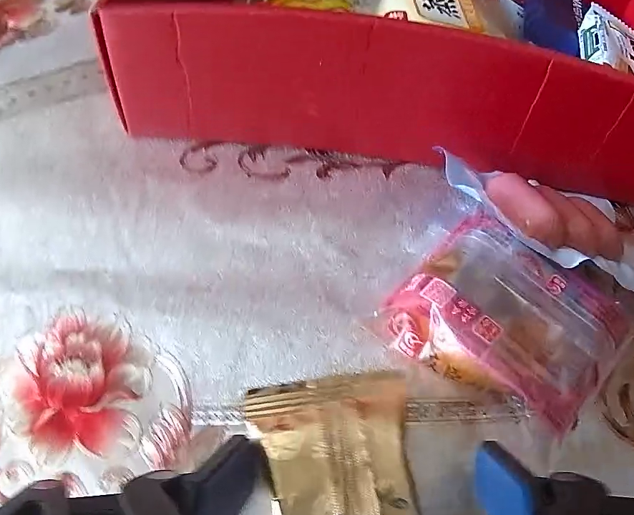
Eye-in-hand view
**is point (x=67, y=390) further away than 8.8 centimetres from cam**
yes

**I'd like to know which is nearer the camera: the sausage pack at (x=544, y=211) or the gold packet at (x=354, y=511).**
gold packet

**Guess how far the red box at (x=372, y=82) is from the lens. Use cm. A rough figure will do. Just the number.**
19

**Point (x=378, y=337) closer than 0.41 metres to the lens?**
yes

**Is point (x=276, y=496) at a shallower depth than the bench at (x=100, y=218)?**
yes

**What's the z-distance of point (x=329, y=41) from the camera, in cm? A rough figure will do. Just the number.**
18

